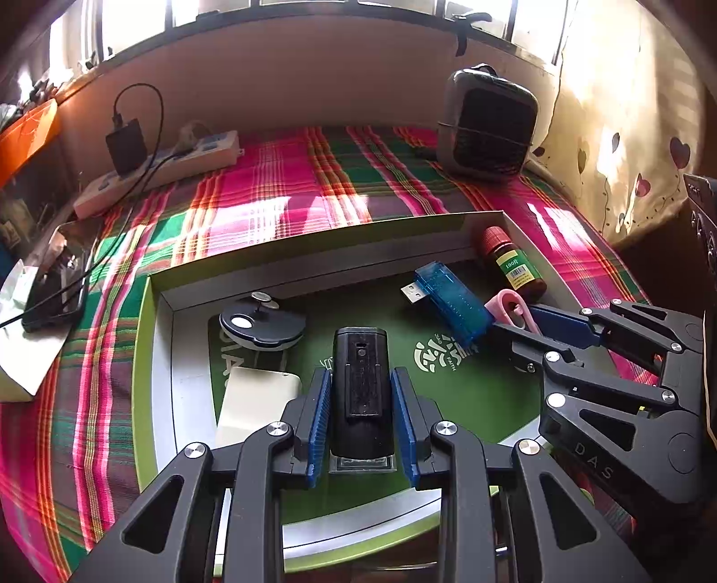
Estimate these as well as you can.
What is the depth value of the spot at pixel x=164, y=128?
29.0 centimetres.
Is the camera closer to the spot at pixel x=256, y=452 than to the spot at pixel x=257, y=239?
Yes.
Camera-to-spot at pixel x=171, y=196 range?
23.5 centimetres.
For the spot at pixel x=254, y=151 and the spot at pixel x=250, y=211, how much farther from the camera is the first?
8.5 centimetres.
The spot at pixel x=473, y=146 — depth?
25.5 centimetres.
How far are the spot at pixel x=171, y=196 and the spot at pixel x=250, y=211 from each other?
12.0 centimetres.
